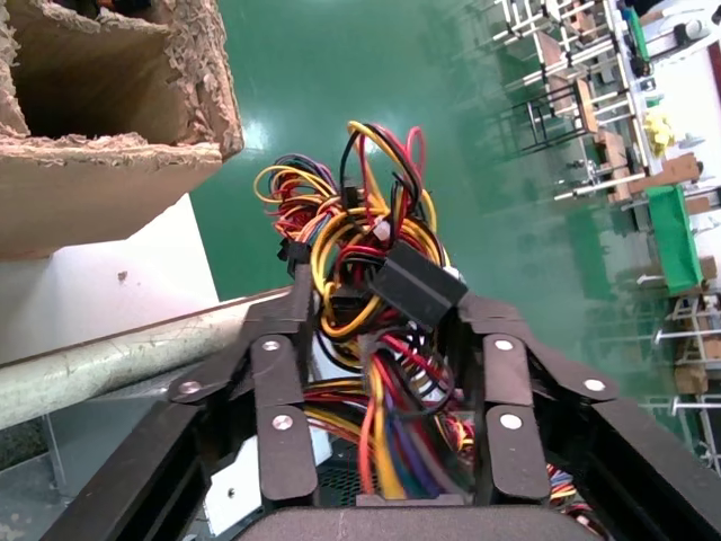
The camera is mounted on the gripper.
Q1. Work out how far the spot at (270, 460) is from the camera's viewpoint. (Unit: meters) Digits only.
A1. 0.085

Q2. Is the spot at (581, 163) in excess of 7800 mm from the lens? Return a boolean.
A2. False

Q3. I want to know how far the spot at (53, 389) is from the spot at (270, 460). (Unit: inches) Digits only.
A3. 7.6

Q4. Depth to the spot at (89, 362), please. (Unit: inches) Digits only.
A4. 9.5

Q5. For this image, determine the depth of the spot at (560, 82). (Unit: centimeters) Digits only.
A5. 364.9

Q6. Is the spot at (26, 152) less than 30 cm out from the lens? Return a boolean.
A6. True

